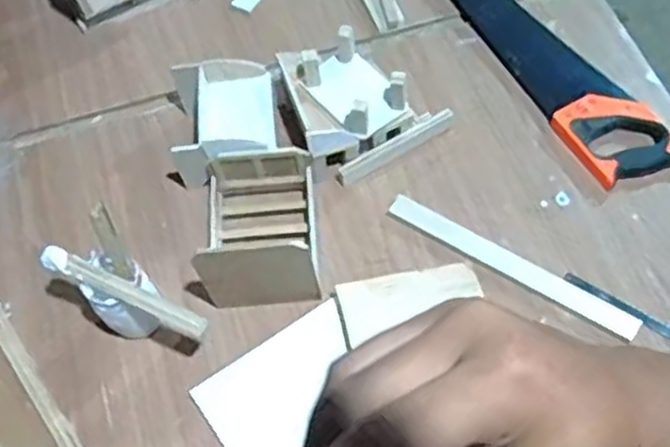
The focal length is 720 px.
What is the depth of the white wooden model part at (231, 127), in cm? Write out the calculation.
Edge pixels: (203, 62), (202, 186)
Physical span ≈ 15.2 cm
Span in pixels = √((203 − 202)² + (186 − 62)²) = 124 px
Distance = focal length × physical span / span in pixels = 720 × 15.2 / 124 = 88.3 cm
